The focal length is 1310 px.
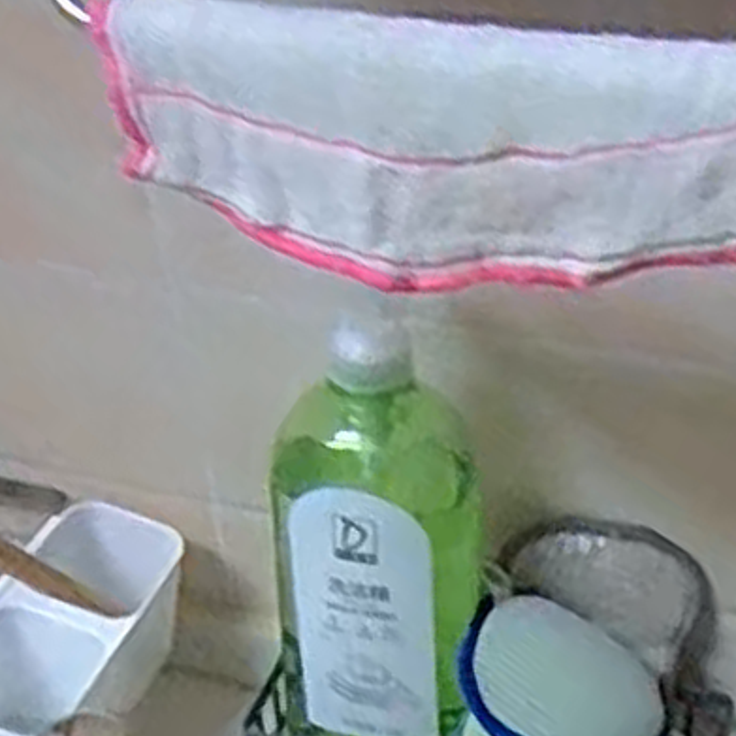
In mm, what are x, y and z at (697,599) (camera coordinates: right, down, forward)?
(164, 115, 646)

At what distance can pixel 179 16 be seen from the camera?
381mm

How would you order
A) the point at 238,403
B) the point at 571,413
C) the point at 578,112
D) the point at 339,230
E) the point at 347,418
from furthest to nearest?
1. the point at 238,403
2. the point at 571,413
3. the point at 347,418
4. the point at 339,230
5. the point at 578,112

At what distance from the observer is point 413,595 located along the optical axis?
59.3cm

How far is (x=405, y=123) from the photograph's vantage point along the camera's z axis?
37.1cm

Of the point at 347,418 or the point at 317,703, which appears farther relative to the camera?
the point at 317,703

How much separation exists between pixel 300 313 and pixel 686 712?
0.936 feet

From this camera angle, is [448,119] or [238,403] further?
[238,403]

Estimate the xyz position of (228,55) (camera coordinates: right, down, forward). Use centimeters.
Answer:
(-4.1, -9.2, 38.7)

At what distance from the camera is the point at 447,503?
0.592m

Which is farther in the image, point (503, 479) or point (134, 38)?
point (503, 479)

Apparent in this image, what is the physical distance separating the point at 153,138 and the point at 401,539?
24.2cm

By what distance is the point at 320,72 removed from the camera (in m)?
0.376

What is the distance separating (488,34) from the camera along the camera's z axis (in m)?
0.352

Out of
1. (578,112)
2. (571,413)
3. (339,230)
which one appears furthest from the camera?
(571,413)

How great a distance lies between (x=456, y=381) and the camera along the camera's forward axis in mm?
642

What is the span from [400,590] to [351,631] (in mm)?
36

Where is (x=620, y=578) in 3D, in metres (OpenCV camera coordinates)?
(0.124, 0.103, 0.639)

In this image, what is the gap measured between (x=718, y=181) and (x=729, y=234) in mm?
17

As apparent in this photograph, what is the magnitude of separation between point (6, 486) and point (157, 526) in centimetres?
10.9

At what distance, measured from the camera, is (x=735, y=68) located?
0.334 metres

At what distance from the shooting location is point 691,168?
347mm

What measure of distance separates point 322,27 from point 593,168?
0.282 ft
